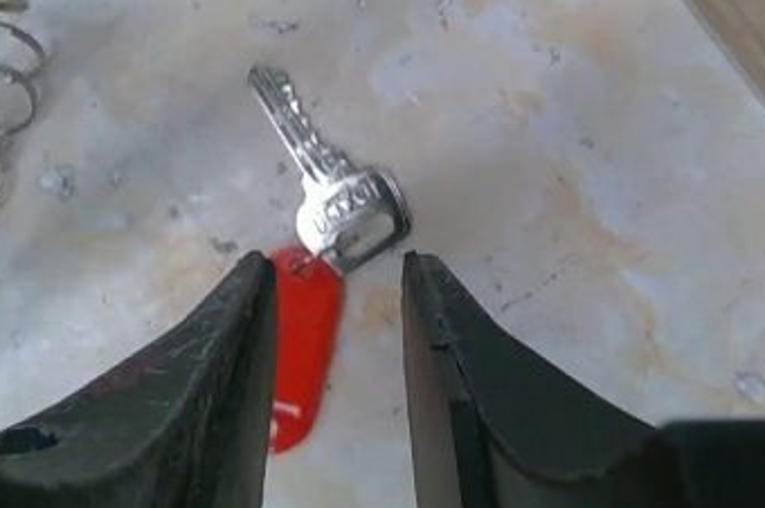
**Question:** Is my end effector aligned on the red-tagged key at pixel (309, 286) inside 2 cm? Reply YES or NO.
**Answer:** NO.

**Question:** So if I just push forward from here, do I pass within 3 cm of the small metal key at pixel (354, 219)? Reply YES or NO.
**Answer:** NO.

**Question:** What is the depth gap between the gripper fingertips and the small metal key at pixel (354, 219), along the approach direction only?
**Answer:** 4.1 cm ahead.

